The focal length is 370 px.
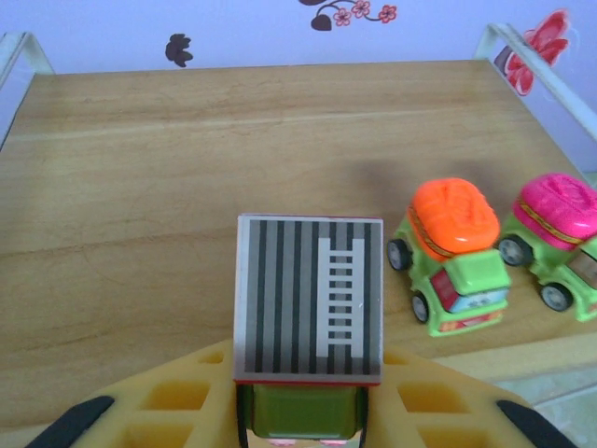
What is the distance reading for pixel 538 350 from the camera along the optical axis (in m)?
0.13

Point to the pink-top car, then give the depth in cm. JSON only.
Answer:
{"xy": [559, 241], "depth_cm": 13.5}

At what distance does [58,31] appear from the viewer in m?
0.41

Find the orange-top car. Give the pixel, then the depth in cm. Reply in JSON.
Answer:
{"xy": [454, 255], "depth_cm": 12.3}

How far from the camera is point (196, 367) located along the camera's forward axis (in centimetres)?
7.5

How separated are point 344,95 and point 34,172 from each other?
0.17 meters

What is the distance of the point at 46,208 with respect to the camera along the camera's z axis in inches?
6.26

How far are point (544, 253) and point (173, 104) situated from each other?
0.637 ft

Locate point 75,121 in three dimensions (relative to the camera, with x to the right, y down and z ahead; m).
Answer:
(-0.118, -0.054, 0.192)

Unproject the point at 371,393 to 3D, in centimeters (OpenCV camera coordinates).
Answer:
(1.3, 3.1, 6.7)

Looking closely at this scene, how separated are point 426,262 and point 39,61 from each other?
236 mm

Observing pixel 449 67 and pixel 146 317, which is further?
pixel 449 67

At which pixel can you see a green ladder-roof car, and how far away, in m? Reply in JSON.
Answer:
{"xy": [308, 297], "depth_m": 0.065}

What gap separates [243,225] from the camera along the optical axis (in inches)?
2.65

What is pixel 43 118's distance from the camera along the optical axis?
19.3 cm

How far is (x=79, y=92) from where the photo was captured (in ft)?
0.68

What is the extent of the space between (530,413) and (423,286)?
2.96 inches

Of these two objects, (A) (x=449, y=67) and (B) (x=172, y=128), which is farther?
(A) (x=449, y=67)

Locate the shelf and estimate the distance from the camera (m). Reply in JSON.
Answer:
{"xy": [141, 187], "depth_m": 0.169}

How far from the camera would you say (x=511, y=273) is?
6.02 inches
